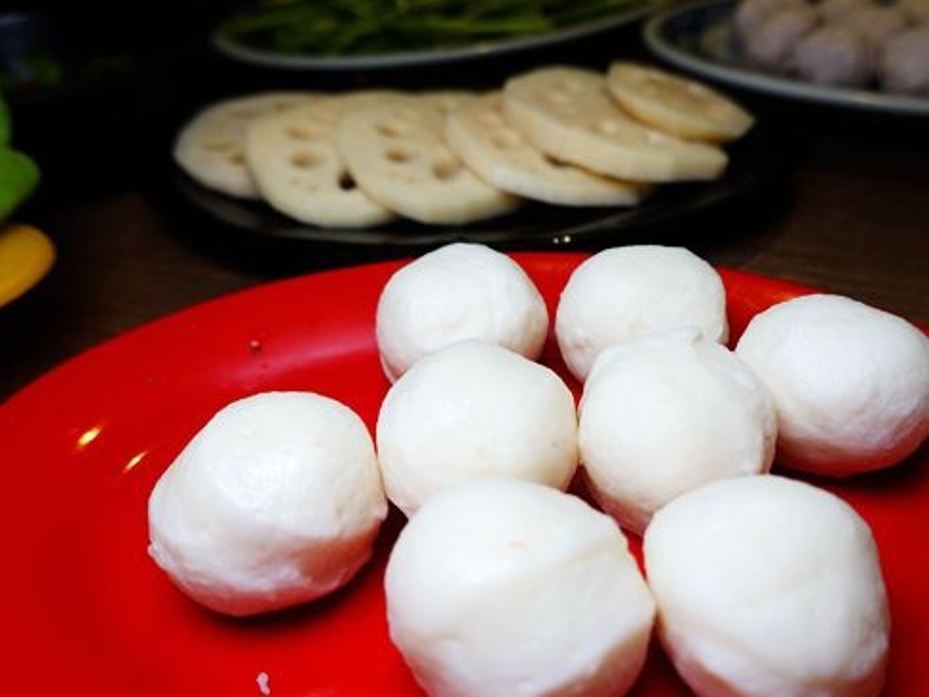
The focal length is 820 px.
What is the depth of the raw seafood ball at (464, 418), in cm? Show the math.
Endpoints: (375, 428), (577, 428)
True size: about 4.0 cm
Apparent size = 577 - 375 = 202 px
Distance from the camera = focal length * true size / apparent size = 820 * 4.0 / 202 = 16.2 cm
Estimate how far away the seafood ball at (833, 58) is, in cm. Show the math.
Endpoints: (792, 56), (874, 56)
True size: about 3.9 cm
Apparent size = 874 - 792 = 82 px
Distance from the camera = focal length * true size / apparent size = 820 * 3.9 / 82 = 39.0 cm
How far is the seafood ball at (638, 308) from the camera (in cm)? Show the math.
Endpoints: (553, 329), (724, 285)
True size: about 4.1 cm
Apparent size = sqrt((724 - 553)^2 + (329 - 285)^2) = 177 px
Distance from the camera = focal length * true size / apparent size = 820 * 4.1 / 177 = 19.0 cm
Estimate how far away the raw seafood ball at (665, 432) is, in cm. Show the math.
Endpoints: (640, 337), (640, 535)
True size: about 4.1 cm
Apparent size = 535 - 337 = 198 px
Distance from the camera = focal length * true size / apparent size = 820 * 4.1 / 198 = 17.0 cm
